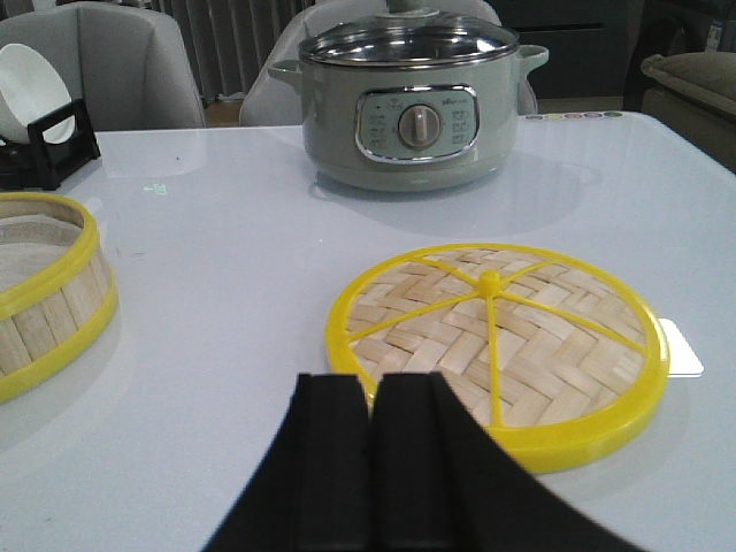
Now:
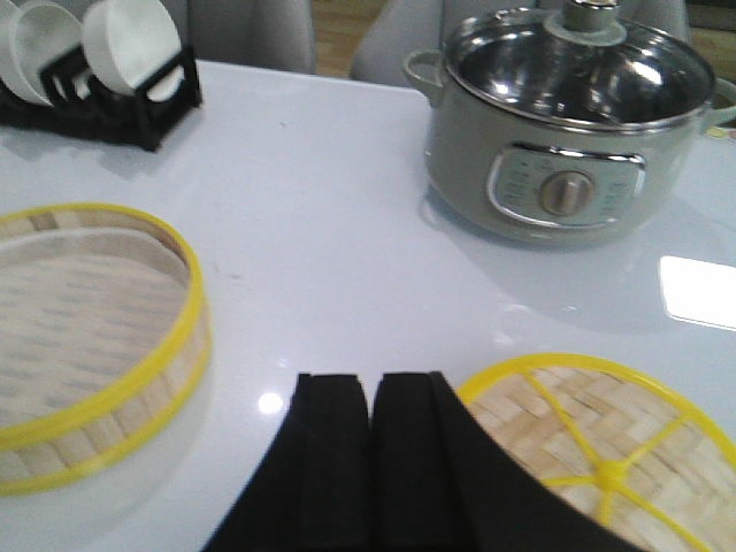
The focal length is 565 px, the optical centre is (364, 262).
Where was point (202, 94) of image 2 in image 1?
[100, 149]
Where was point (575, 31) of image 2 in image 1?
[400, 12]
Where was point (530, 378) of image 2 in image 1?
[418, 260]
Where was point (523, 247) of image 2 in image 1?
[405, 198]
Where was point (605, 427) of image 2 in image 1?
[483, 268]
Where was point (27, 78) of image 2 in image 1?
out of view
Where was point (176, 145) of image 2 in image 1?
[75, 184]
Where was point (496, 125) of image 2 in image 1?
[350, 81]
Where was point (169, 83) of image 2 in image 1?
[65, 132]
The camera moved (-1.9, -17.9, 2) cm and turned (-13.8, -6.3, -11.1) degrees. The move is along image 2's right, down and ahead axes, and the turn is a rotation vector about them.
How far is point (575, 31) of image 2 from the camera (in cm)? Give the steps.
Match in image 1: (400, 12)
Lens distortion: small
Corrected for the turn = (400, 12) rotated by (13.8, 6.3, 11.1) degrees = (544, -160)
Disparity in y = -160 - 31 = -191 px
Pixels from centre = -160 - 262 = -422 px
Depth = (focal length * move down - pixels from centre * move ahead) / disparity = (565 * (-17.9) - (-422) * 2) / (-191) = (-10113.5 - (-844)) / (-191) = -9269.5 / (-191) = 48.5 cm
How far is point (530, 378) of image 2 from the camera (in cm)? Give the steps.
Match in image 1: (418, 260)
Lens distortion: small
Corrected for the turn = (418, 260) rotated by (13.8, 6.3, 11.1) degrees = (497, 138)
Disparity in y = 138 - 378 = -240 px
Pixels from centre = 138 - 262 = -124 px
Depth = (focal length * move down - pixels from centre * move ahead) / disparity = (565 * (-17.9) - (-124) * 2) / (-240) = (-10113.5 - (-248)) / (-240) = -9865.5 / (-240) = 41.1 cm
